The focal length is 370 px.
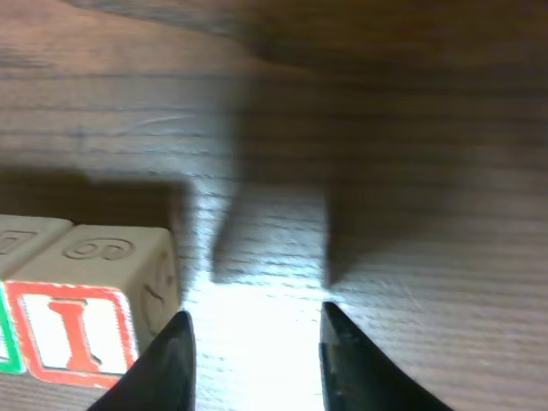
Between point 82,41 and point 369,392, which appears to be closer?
point 369,392

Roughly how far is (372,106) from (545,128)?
3.8cm

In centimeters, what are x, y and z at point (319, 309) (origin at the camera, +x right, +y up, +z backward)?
(1.3, -3.0, -10.9)

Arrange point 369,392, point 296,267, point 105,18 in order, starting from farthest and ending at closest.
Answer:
point 296,267 > point 105,18 > point 369,392

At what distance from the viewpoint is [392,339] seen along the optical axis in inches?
4.38

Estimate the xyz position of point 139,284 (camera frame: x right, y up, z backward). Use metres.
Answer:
(-0.031, -0.018, -0.084)

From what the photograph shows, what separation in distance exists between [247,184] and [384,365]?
5.3cm

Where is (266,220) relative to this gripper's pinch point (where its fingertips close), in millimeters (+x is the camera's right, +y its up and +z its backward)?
(5, 30, -6)

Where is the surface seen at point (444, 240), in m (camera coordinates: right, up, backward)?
(0.044, -0.009, -0.099)

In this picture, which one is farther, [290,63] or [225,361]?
[225,361]

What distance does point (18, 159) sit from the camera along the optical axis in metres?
0.099

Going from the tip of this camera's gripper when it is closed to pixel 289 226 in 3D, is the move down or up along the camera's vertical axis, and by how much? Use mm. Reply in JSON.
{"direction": "up", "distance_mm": 29}

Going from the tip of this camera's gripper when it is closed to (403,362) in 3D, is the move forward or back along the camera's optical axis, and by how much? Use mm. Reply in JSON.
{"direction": "forward", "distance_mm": 19}

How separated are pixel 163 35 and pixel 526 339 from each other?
4.92 inches

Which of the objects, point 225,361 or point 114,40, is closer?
point 114,40

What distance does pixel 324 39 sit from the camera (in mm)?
83

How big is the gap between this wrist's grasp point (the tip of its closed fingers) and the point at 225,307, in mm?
19

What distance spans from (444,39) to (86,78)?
0.084 meters

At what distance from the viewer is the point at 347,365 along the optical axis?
7.1cm

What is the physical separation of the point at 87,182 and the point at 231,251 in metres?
0.045

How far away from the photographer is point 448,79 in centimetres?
8.5

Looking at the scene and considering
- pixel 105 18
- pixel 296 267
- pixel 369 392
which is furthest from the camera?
pixel 296 267

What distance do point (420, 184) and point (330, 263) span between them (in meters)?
0.031

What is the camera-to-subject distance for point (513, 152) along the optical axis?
0.089 metres

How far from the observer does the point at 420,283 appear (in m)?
0.104

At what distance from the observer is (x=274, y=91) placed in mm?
88

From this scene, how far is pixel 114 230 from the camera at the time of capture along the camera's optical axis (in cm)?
10.2
